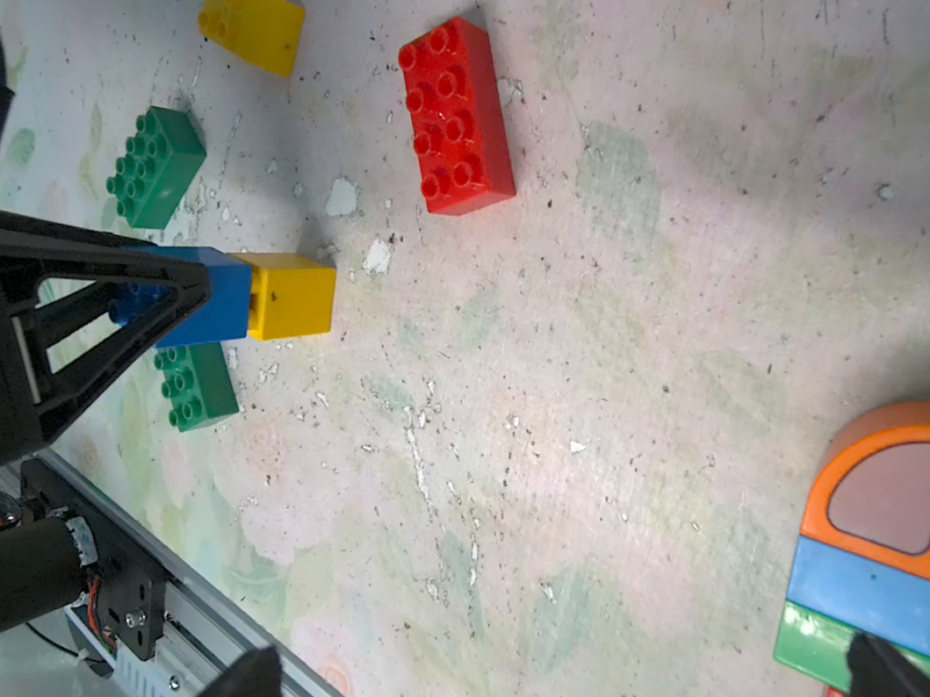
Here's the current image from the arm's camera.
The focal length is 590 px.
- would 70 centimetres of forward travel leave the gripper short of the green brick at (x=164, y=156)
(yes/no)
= no
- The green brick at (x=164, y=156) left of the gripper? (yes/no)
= yes
